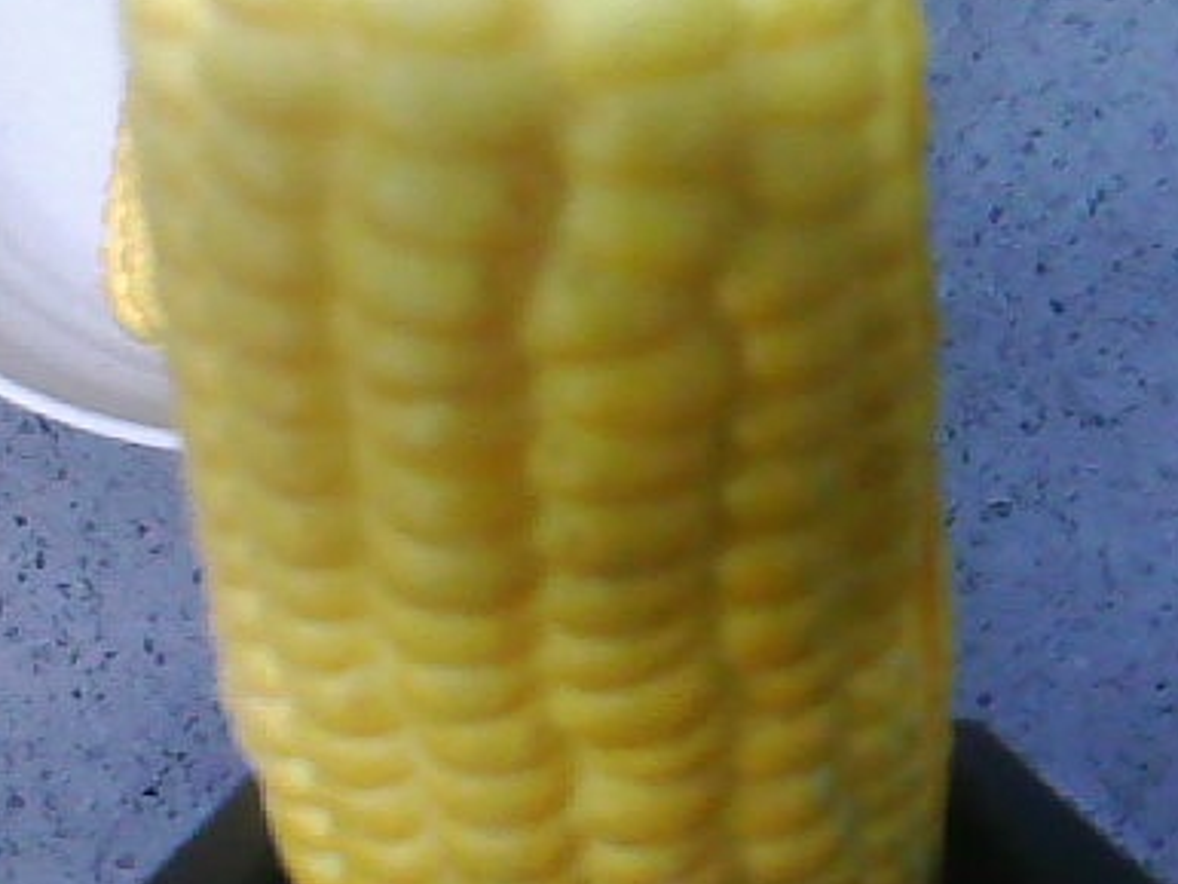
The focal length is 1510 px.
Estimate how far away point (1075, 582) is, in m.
0.255
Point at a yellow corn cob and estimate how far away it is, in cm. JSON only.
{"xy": [524, 105], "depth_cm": 6.7}
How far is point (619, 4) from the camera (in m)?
0.066
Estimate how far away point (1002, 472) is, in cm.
25.8
